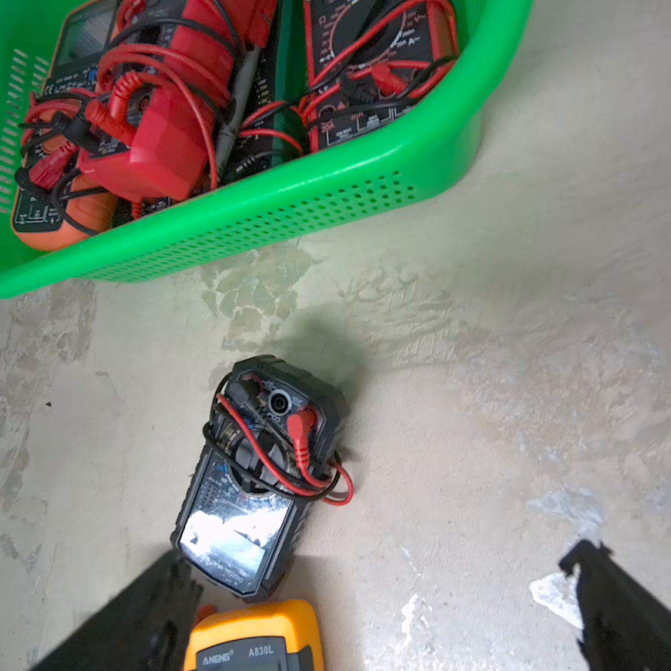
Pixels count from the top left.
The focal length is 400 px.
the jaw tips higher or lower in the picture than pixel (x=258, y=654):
higher
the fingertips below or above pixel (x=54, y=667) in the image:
above
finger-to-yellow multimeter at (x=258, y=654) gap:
16.2 cm
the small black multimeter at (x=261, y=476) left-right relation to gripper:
left
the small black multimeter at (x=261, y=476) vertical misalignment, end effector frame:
6.6 cm down
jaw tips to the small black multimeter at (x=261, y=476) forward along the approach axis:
10.1 cm
